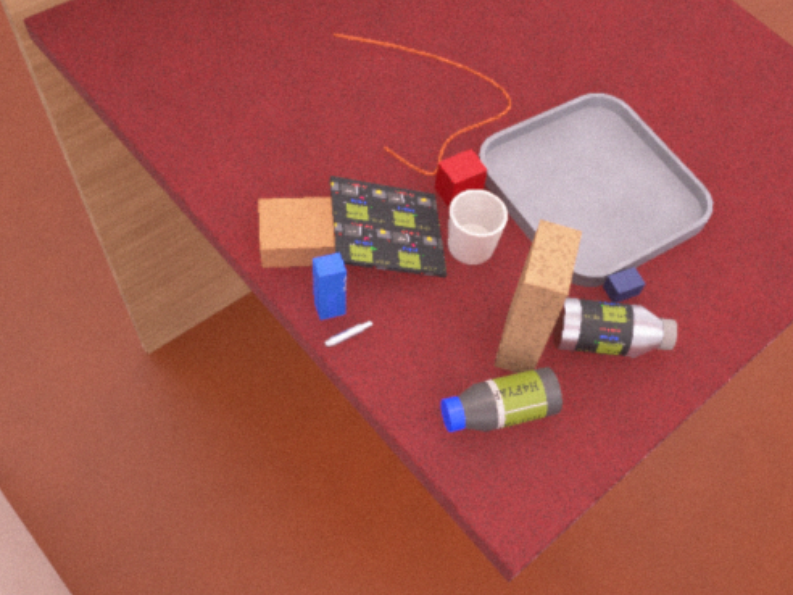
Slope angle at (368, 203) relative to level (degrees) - 17°
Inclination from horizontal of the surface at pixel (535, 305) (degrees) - 90°
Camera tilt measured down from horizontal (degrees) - 58°
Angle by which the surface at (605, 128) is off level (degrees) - 0°
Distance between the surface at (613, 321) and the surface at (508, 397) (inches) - 5.2 inches
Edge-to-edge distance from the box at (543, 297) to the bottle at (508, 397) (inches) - 0.2 inches
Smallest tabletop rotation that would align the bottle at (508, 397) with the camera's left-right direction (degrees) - 16°
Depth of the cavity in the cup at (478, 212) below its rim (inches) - 1.9 inches
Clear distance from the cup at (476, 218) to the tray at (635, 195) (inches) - 1.3 inches
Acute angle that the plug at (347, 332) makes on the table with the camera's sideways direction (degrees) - 31°
